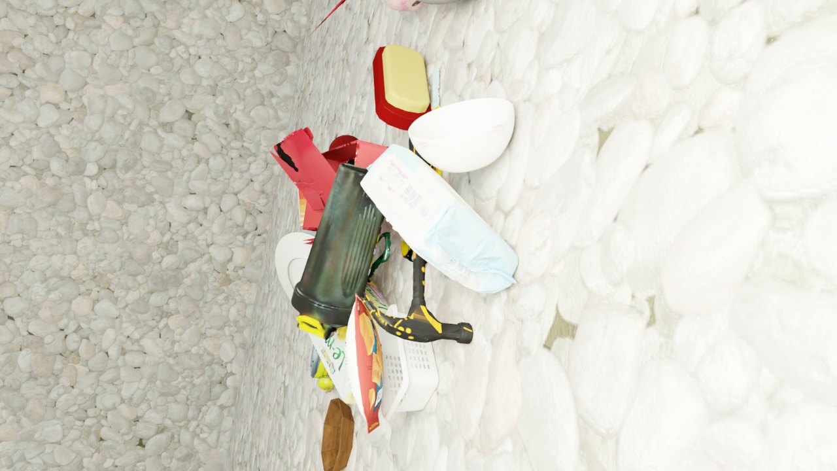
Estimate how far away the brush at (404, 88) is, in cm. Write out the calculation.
Edge pixels: (398, 44), (403, 130)
Real size parallel to the image plane ≈ 13.2 cm
Size in the image = √((403 - 398)² + (130 - 44)²) = 86 px
Focal length ≈ 600 px
Distance from the camera = focal length · real size / size in the image = 600 · 13.2 / 86 = 92.1 cm
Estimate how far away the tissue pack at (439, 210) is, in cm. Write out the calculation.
Edge pixels: (375, 159), (503, 290)
Real size parallel to the image plane ≈ 18.6 cm
Size in the image = √((503 - 375)² + (290 - 159)²) = 183 px
Distance from the camera = focal length · real size / size in the image = 600 · 18.6 / 183 = 61.0 cm
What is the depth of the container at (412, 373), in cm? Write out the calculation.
Edge pixels: (384, 330), (386, 418)
Real size parallel to the image plane ≈ 11.1 cm
Size in the image = √((386 - 384)² + (418 - 330)²) = 88 px
Distance from the camera = focal length · real size / size in the image = 600 · 11.1 / 88 = 75.7 cm
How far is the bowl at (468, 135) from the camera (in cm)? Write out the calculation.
Edge pixels: (411, 145), (515, 120)
Real size parallel to the image plane ≈ 11.5 cm
Size in the image = √((515 - 411)² + (145 - 120)²) = 107 px
Distance from the camera = focal length · real size / size in the image = 600 · 11.5 / 107 = 64.5 cm
